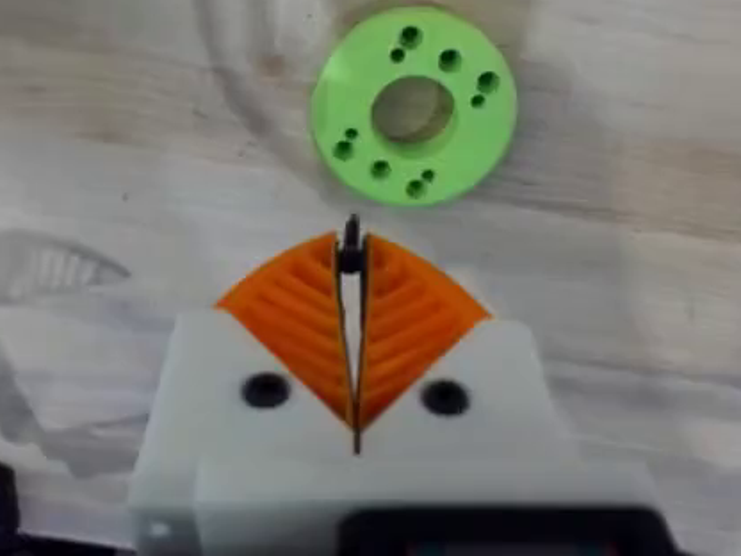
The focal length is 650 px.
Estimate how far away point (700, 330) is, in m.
0.355
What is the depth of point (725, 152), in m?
0.307
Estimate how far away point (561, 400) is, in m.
0.382
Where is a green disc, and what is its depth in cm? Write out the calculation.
Location: (412, 41)
Endpoints: (326, 63), (505, 152)
Apparent size = √((505 - 326)² + (152 - 63)²) = 200 px
True size ≈ 8.8 cm
Distance = focal length × true size / apparent size = 650 × 8.8 / 200 = 28.6 cm
